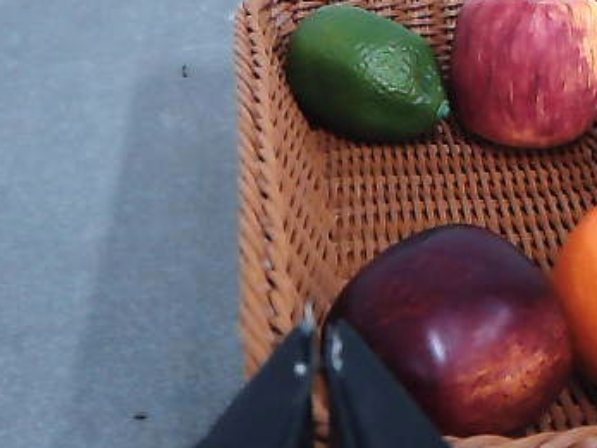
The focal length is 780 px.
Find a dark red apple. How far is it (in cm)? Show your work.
Position in the image: (465, 319)
Edge pixels: (390, 248), (546, 406)
Size in the image = sqrt((546 - 390)**2 + (406 - 248)**2) = 222 px
Physical size ~ 5.8 cm
Depth = focal length * physical size / size in the image = 780 * 5.8 / 222 = 20.4 cm
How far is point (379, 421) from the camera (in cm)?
9.3
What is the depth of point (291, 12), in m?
0.40
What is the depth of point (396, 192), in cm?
34.1
